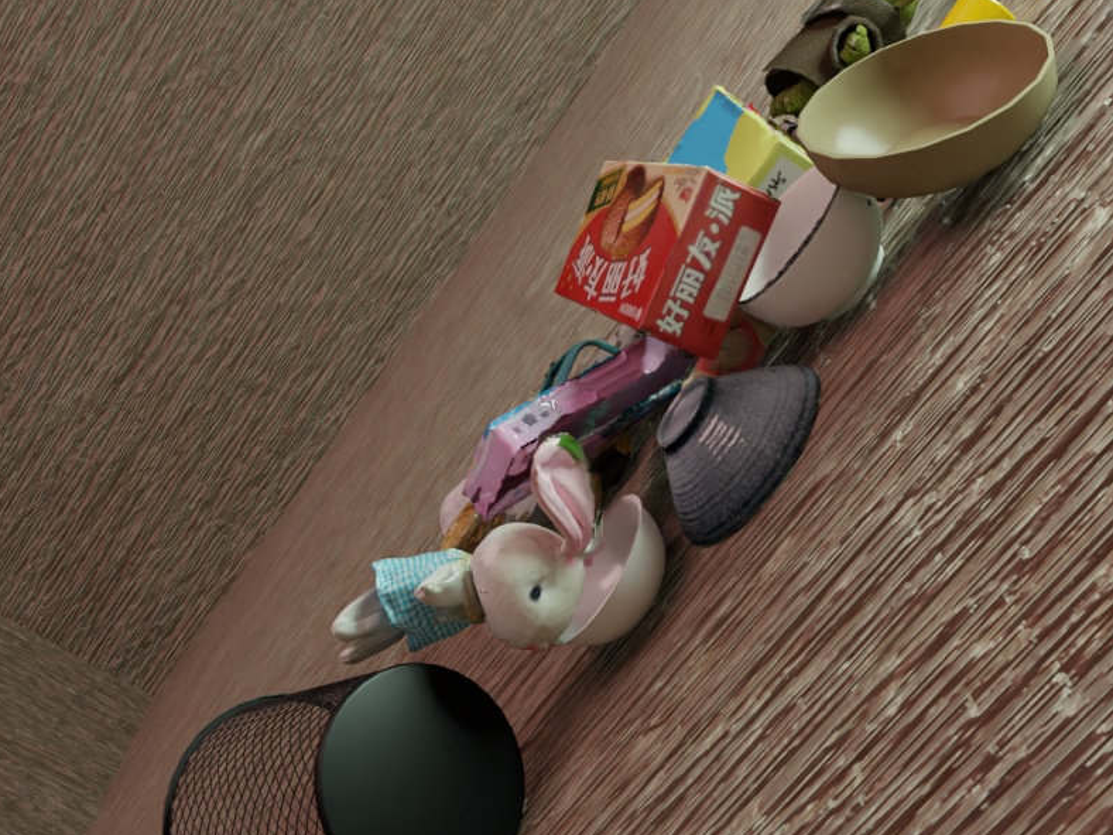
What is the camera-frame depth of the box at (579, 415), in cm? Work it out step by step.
Edge pixels: (461, 494), (691, 355)
Actual span parallel to the image plane ≈ 19.4 cm
Span in pixels = sqrt((691 - 461)^2 + (494 - 355)^2) = 269 px
Focal length ≈ 1300 px
Depth = focal length * actual span / span in pixels = 1300 * 19.4 / 269 = 93.8 cm
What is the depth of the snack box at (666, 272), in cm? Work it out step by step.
Edge pixels: (584, 213), (746, 281)
Actual span parallel to the image plane ≈ 12.5 cm
Span in pixels = sqrt((746 - 584)^2 + (281 - 213)^2) = 176 px
Depth = focal length * actual span / span in pixels = 1300 * 12.5 / 176 = 92.3 cm
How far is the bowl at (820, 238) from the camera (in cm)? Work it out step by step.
Edge pixels: (819, 170), (758, 321)
Actual span parallel to the image plane ≈ 10.6 cm
Span in pixels = sqrt((819 - 758)^2 + (321 - 170)^2) = 163 px
Depth = focal length * actual span / span in pixels = 1300 * 10.6 / 163 = 84.5 cm
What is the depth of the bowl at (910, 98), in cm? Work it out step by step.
Edge pixels: (801, 144), (1054, 49)
Actual span parallel to the image plane ≈ 16.1 cm
Span in pixels = sqrt((1054 - 801)^2 + (144 - 49)^2) = 270 px
Depth = focal length * actual span / span in pixels = 1300 * 16.1 / 270 = 77.5 cm
